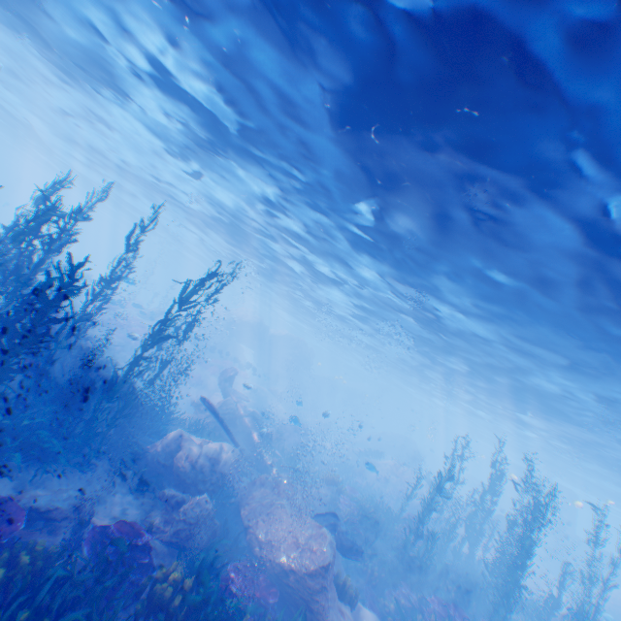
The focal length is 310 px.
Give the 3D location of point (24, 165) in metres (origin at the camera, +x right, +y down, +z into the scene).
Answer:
(-62.35, -31.65, 67.75)

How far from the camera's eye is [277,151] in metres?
12.1

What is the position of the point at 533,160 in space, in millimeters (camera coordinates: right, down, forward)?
(5037, -3391, 7023)

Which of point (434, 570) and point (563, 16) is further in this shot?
point (434, 570)

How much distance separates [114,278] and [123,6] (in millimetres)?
8703

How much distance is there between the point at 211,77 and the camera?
1035 cm

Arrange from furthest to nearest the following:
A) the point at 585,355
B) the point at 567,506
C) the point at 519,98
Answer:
the point at 567,506 > the point at 585,355 > the point at 519,98

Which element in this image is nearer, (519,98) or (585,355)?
(519,98)

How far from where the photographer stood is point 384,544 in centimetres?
1672

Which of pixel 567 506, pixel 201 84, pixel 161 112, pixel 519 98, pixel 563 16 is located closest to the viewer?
pixel 563 16

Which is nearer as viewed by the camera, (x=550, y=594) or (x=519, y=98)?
(x=519, y=98)

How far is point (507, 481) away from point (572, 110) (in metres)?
55.5

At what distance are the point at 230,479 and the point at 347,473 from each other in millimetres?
14373

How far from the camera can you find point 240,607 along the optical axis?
25.7 feet

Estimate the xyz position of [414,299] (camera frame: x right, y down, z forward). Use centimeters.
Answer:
(591, -63, 1758)

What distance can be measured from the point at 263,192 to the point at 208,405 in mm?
10883

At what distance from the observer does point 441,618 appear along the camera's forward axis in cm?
1148

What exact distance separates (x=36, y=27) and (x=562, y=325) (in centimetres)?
2543

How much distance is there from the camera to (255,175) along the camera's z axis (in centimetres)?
1473

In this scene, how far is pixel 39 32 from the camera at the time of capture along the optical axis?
13844 millimetres

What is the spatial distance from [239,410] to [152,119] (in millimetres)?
17595

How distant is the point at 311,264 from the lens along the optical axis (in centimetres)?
2191

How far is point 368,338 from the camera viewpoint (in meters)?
33.7
